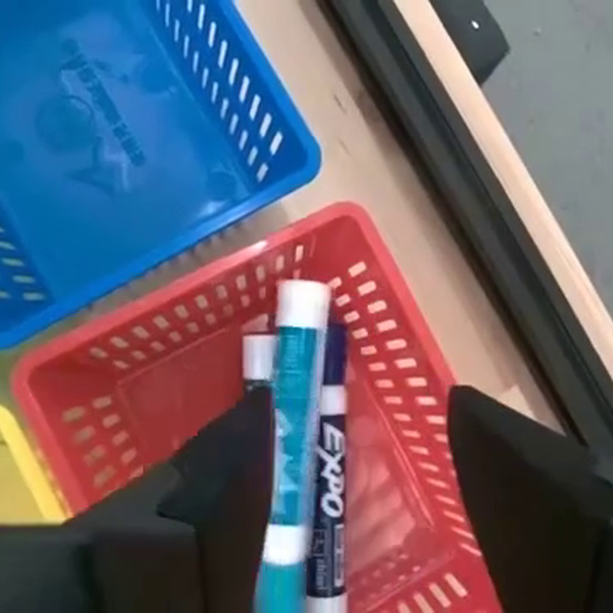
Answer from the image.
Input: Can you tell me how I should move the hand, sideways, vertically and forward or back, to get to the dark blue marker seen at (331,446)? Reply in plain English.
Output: It needs 0.2 centimetres left, 6.0 centimetres down and 7.2 centimetres forward.
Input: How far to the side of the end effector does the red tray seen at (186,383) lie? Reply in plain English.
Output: From here, 5.6 centimetres left.
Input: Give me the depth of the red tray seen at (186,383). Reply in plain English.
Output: The depth is 20.8 centimetres.
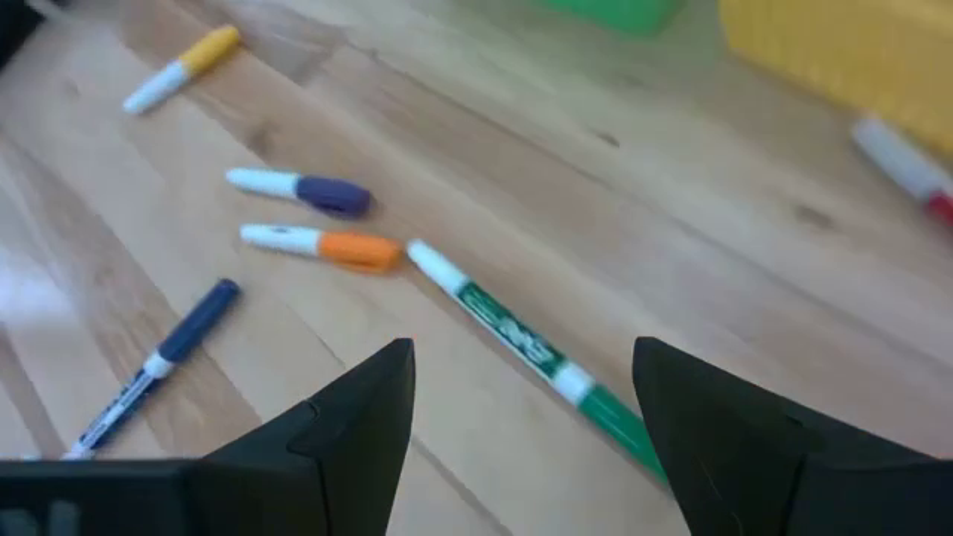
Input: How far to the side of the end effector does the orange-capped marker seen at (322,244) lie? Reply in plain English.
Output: From here, 7.9 centimetres left.
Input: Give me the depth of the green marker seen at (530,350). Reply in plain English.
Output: The depth is 17.0 centimetres.
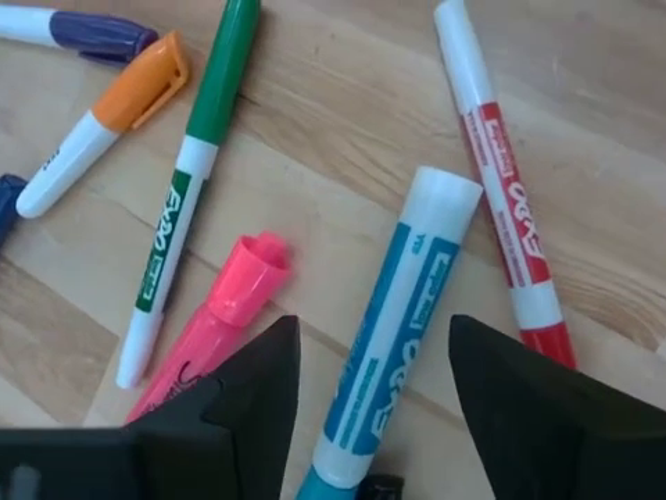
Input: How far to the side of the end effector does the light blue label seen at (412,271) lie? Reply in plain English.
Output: From here, 1.1 centimetres right.
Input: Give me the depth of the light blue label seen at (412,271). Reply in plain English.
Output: The depth is 11.7 centimetres.
